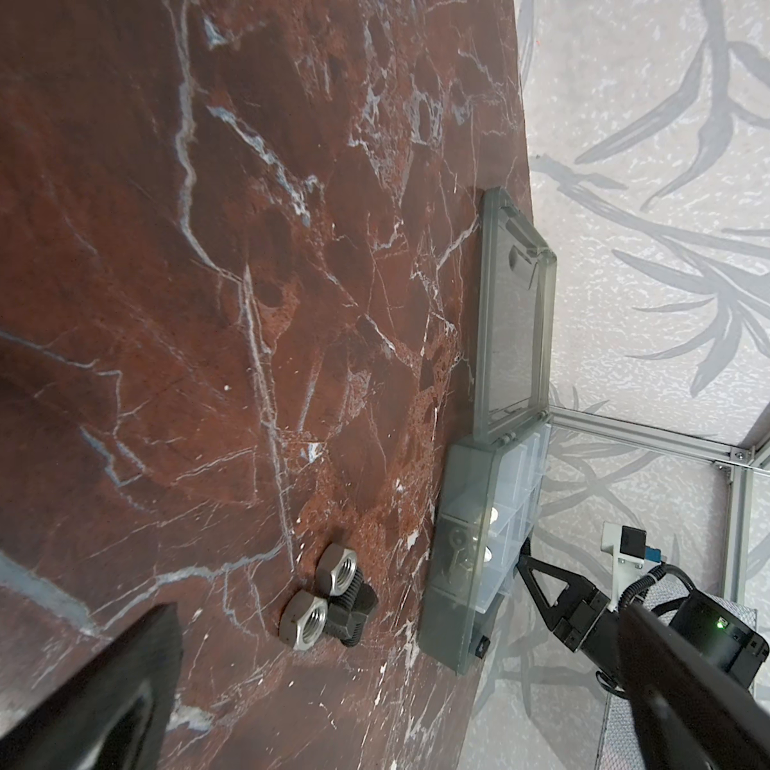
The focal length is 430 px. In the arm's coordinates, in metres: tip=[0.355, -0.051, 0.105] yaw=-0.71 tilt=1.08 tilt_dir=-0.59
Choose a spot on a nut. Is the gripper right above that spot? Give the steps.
Nut: at (304, 618)
Going straight down, the gripper lands at: (129, 503)
Gap right in the picture ≈ 0.062 m
Gap up in the picture ≈ -0.100 m
Picture right, in the arm's axes = (cos(yaw), sin(yaw)) = (cos(-0.71), sin(-0.71)) = (0.758, -0.652)
Picture up, in the arm's axes = (-sin(yaw), cos(yaw)) = (0.652, 0.758)
Move = gap right × picture right + gap up × picture up = 0.062 × (0.758, -0.652) + (-0.100) × (0.652, 0.758) = (-0.018, -0.116) m
Target = tip + move = (0.355, -0.051) + (-0.018, -0.116) = (0.337, -0.167) m
Length of the move = √((-0.018)² + (-0.116)²) = 0.117 m
Lined up (within 0.02 m)? 0.117 ≥ 0.02, so no
